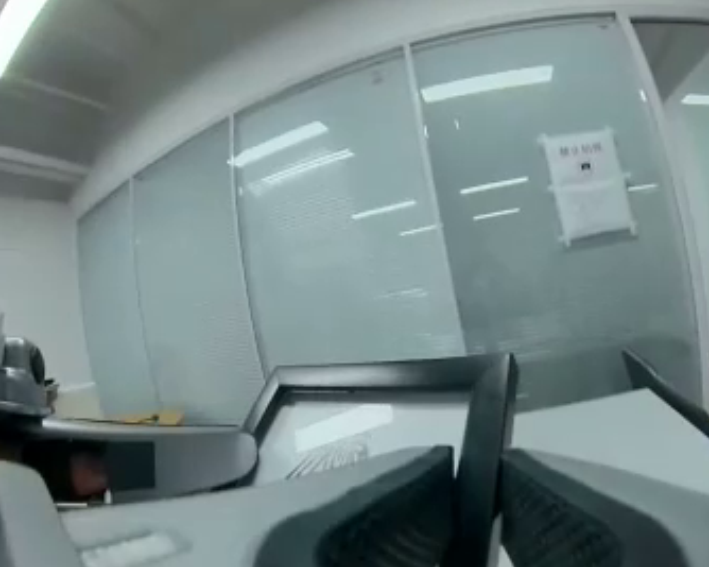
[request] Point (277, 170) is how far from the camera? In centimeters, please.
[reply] Estimated at 179.6 centimeters.
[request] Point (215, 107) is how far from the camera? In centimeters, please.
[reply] Estimated at 205.2 centimeters.
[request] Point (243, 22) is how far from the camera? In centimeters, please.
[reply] Estimated at 198.3 centimeters.
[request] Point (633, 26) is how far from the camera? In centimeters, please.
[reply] Estimated at 96.3 centimeters.
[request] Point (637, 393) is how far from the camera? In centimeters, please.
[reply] Estimated at 60.3 centimeters.
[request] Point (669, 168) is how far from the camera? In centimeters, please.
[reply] Estimated at 91.7 centimeters.
